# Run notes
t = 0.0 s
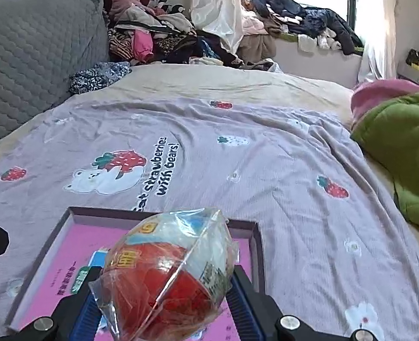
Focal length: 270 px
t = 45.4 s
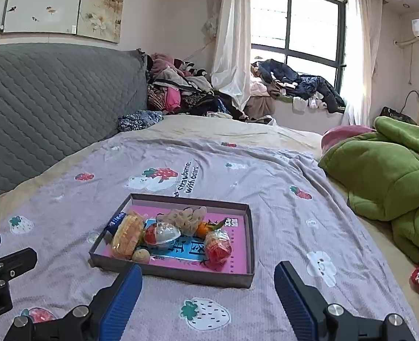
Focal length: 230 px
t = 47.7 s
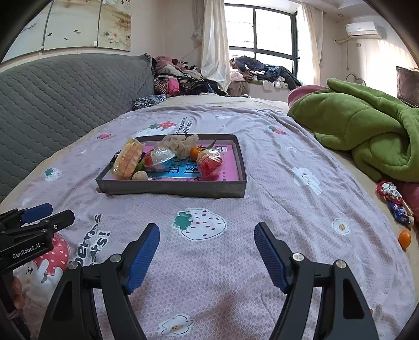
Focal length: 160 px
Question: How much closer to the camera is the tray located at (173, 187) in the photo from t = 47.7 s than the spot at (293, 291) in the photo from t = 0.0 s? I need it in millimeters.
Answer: 43 mm

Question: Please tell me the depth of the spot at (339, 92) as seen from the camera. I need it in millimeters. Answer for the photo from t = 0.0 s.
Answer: 1224 mm

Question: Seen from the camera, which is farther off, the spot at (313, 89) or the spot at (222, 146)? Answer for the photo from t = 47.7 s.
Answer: the spot at (313, 89)

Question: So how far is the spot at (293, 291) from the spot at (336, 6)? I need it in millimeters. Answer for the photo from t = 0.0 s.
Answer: 3492 mm

